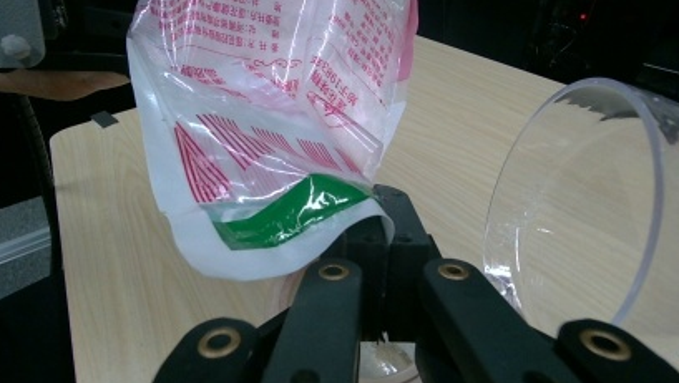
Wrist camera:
Prompt: How much farther from the camera is pixel [527, 17] than pixel [156, 328]?
Response: Pixel [527, 17] is 1115 mm farther back.

Prompt: Find the depth of pixel [94, 338].
Response: Pixel [94, 338] sits about 240 mm away.

Prompt: Report the depth value at pixel [307, 42].
Response: About 118 mm from the camera.

Prompt: From the camera's point of view, which is nearer: pixel [173, 148] or pixel [492, 95]?
Response: That would be pixel [173, 148].

Prompt: need distance pixel [492, 95] to pixel [156, 328]
Response: About 454 mm apart.

